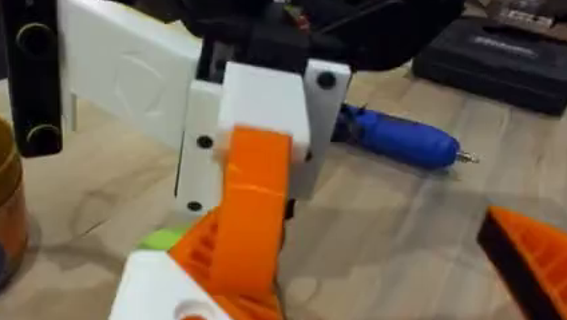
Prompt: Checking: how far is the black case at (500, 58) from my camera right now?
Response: about 29.4 in

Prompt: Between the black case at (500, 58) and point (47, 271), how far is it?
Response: about 26.5 in

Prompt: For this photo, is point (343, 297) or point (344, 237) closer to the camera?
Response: point (343, 297)

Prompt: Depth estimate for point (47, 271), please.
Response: about 14.0 in

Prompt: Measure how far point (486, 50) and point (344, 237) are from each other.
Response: about 18.9 in

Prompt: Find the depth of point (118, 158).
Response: about 19.5 in

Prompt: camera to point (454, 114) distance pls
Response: about 27.1 in

